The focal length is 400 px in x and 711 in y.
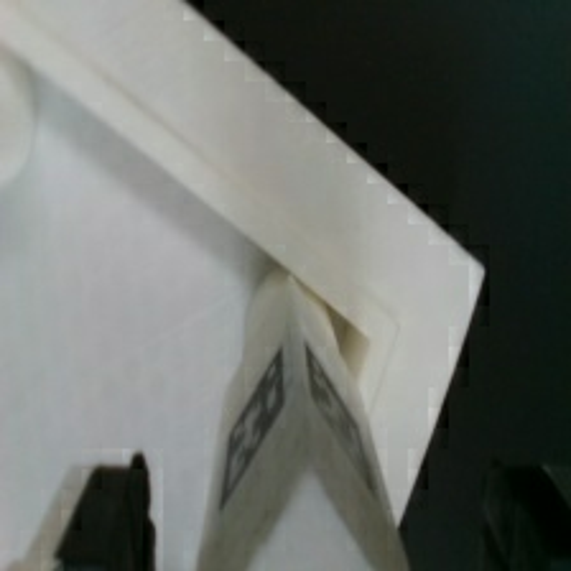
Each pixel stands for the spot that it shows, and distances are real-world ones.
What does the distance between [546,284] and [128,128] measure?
15.5 centimetres

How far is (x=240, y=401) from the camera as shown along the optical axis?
0.104 m

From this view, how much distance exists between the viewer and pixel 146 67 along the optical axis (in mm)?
114

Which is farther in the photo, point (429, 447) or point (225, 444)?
point (429, 447)

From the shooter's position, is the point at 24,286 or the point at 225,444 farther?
the point at 24,286

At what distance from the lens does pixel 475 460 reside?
168 mm

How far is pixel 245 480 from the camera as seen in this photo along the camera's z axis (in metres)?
0.081

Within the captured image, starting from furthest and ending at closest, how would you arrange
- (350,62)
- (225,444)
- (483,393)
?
(483,393)
(350,62)
(225,444)

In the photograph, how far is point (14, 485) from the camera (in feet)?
0.525

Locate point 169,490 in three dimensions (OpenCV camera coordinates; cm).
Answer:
(-4.9, 4.8, 16.4)

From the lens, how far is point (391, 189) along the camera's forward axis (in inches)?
4.83

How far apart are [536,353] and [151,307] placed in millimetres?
152

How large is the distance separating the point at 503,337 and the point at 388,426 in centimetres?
6.1

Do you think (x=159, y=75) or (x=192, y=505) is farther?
(x=192, y=505)

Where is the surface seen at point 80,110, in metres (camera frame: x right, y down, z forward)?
(-0.073, -0.033, 0.141)

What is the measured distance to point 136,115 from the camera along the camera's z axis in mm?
116

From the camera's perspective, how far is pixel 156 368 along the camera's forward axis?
0.511ft

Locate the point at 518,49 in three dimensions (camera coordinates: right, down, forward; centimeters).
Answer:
(8.2, -4.7, 14.5)

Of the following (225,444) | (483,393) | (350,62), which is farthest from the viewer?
(483,393)

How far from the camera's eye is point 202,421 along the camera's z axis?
0.524 feet

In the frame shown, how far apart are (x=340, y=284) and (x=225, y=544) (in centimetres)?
6.4

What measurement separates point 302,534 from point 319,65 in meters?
0.103

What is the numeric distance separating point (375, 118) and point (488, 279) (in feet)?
0.188
